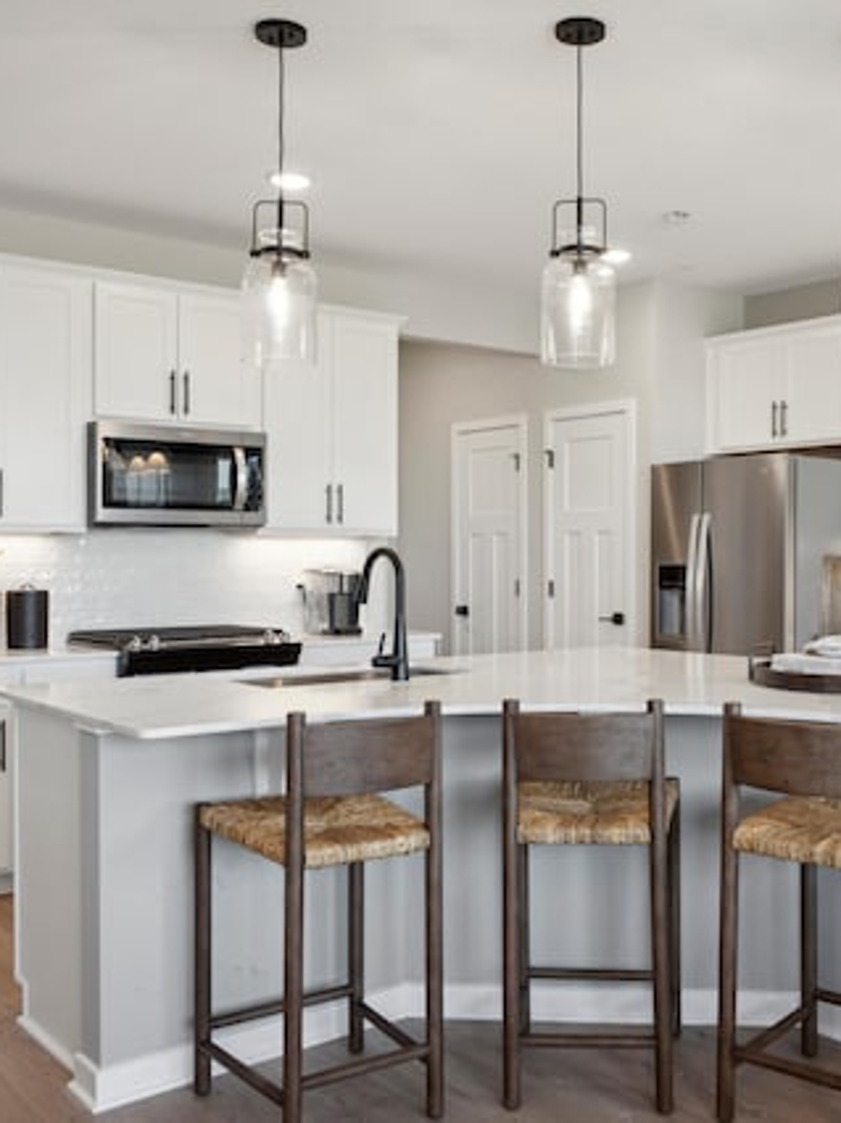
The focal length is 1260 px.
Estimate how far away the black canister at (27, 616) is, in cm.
492.6
